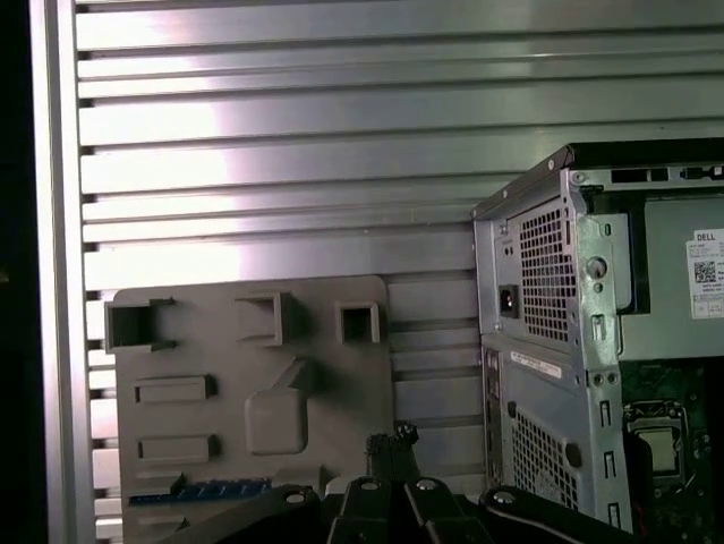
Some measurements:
Q1. Could you check if the point at (536, 466) is closer to the camera than 0.4 m? (Y/N)
A1. Y.

Q2. Check which of the point at (508, 346) and the point at (67, 183) is farther from the camera.
A2. When the point at (508, 346) and the point at (67, 183) are compared by camera distance, the farther is the point at (67, 183).

Q3. how far away is the point at (188, 100) from the point at (222, 300)
A3. The straight-line distance between the point at (222, 300) and the point at (188, 100) is 0.169 m.

Q4. If you stretched a string from the point at (67, 183) straight to the point at (508, 346), how long would it be?
A4. A string stretched from the point at (67, 183) to the point at (508, 346) would measure 0.366 m.

